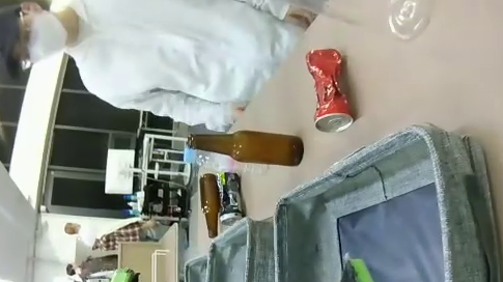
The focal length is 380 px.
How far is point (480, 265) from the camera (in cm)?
25.0
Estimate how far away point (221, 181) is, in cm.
91.6
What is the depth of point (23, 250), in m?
4.603
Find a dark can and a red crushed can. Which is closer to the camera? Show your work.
Dark can: pixel (227, 180), depth: about 90.6 cm
Red crushed can: pixel (334, 117), depth: about 49.6 cm
Compare the depths: 49.6 < 90.6
Closer to the camera: red crushed can
